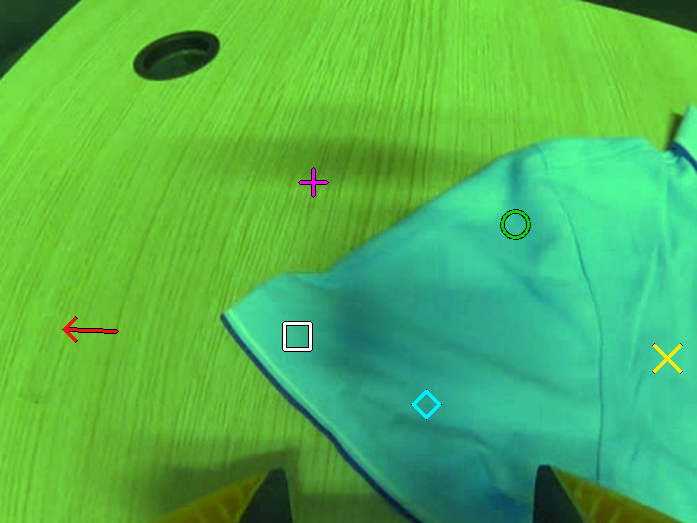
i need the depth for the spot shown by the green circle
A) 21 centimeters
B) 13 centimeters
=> A
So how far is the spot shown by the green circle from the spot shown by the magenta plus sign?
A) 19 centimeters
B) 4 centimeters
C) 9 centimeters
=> C
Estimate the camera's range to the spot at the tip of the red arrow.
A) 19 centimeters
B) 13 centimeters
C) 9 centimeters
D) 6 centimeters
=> A
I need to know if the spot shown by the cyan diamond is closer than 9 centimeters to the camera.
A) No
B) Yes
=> A
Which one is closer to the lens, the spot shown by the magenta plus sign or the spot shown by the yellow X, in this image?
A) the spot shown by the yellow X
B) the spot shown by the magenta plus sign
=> A
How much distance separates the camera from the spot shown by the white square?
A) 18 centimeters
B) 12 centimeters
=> A
